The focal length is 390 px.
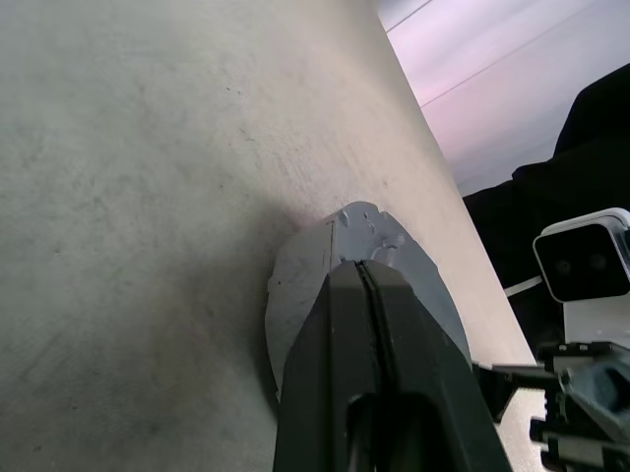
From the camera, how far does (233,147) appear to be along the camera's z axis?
157mm

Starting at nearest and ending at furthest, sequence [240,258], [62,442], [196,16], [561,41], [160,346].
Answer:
[62,442] → [160,346] → [240,258] → [196,16] → [561,41]

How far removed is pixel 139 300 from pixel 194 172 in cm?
5.2

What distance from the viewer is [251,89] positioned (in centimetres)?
18.6

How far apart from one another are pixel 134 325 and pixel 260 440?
0.05 metres

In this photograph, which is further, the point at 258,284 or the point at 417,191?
the point at 417,191

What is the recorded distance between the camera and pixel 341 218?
4.99 inches

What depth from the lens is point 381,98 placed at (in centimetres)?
40.7

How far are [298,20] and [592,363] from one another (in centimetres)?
28.5

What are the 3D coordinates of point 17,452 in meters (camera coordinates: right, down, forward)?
(-0.053, 0.038, 0.068)

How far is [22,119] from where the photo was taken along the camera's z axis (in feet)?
0.30

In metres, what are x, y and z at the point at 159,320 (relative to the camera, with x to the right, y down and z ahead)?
(-0.041, 0.021, 0.100)

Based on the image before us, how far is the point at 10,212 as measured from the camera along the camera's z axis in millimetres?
82

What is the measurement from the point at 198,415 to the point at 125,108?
94 mm

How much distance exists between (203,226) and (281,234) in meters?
0.04

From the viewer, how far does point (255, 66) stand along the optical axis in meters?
0.20

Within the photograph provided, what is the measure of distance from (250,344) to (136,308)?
39mm

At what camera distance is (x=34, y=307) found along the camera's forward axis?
0.08m

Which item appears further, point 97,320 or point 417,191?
point 417,191

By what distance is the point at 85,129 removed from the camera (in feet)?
0.34

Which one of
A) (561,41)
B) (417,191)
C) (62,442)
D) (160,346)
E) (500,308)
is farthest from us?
(561,41)

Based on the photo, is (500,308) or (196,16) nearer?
(196,16)

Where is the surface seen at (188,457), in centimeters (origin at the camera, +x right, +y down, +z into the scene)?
(-3.1, 5.3, 9.2)
